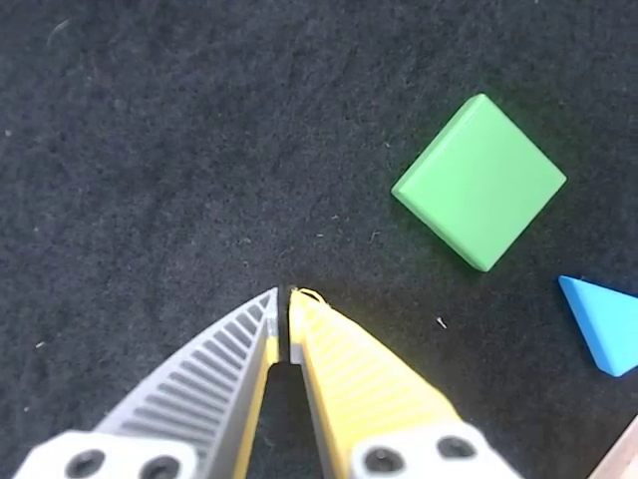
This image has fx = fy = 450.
Operator: I'd like the distance from the camera to the point at x=37, y=417.
A) 192 millimeters
B) 126 millimeters
Robot: B
Operator: I need to know: is the point at x=395, y=46 nearer the camera than the point at x=327, y=355 is?
A) Yes
B) No
Robot: B
Operator: I need the actual distance from the point at x=327, y=355 to the point at x=238, y=193, not the on-screen one.
A) 25 millimeters
B) 51 millimeters
Robot: B
Operator: the depth at the point at x=258, y=246?
A) 47 millimeters
B) 29 millimeters
C) 77 millimeters
D) 127 millimeters
Robot: D
Operator: From the camera, how far is the point at x=507, y=109?
A) 75 millimeters
B) 130 millimeters
C) 43 millimeters
D) 226 millimeters
Robot: B
